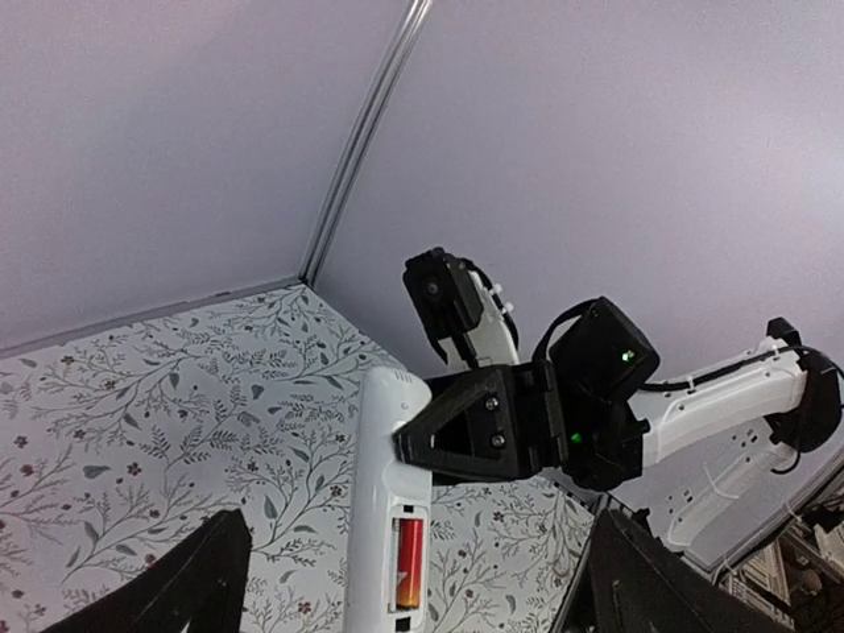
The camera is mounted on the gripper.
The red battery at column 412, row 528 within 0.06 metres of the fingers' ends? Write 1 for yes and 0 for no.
0
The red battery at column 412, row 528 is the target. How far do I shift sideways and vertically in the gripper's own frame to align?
0.004 metres left; 0.089 metres down
